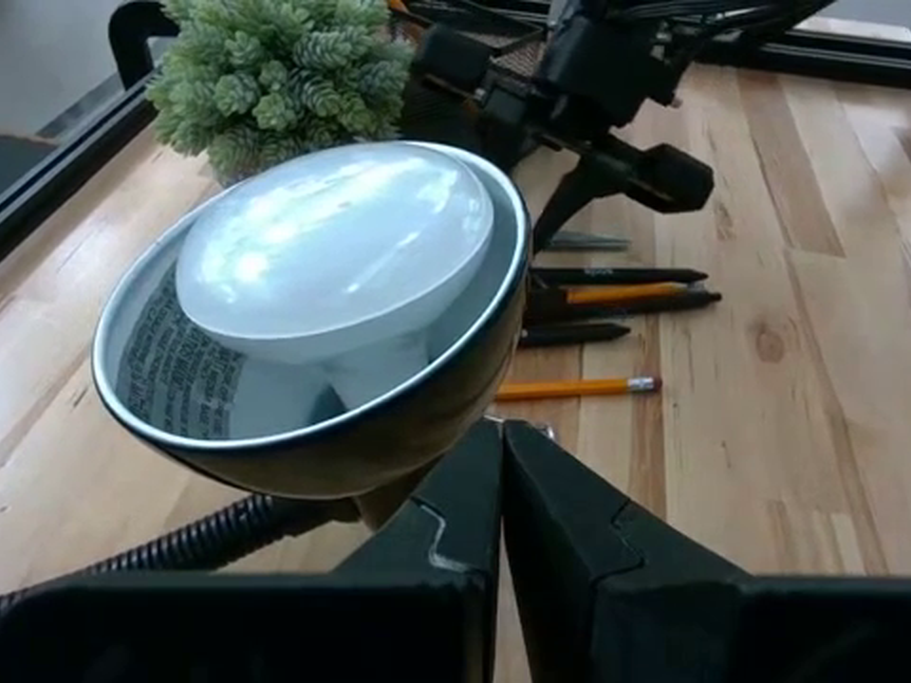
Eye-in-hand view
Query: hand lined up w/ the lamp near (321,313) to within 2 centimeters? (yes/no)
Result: no
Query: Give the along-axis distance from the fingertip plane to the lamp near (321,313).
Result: 1.9 inches
